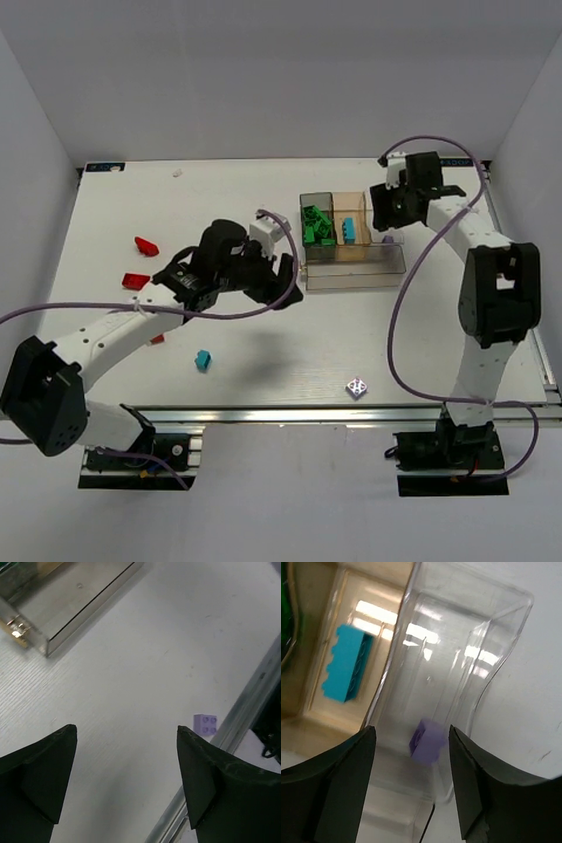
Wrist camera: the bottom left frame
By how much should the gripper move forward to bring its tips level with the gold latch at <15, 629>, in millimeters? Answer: 137 millimeters.
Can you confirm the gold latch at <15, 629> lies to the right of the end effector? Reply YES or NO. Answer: NO.
